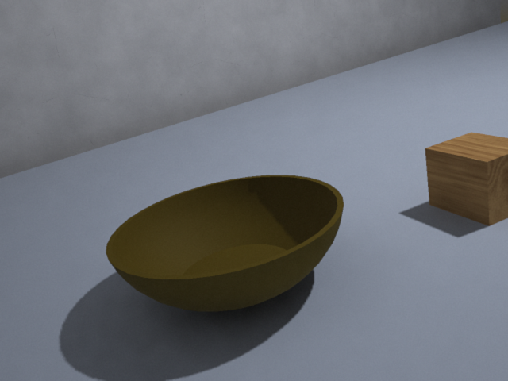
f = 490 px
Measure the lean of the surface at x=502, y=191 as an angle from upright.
~0°
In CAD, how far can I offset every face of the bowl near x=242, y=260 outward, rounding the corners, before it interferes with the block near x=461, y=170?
~2.7 inches
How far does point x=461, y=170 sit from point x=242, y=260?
~5.1 inches
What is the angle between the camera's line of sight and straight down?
~71°
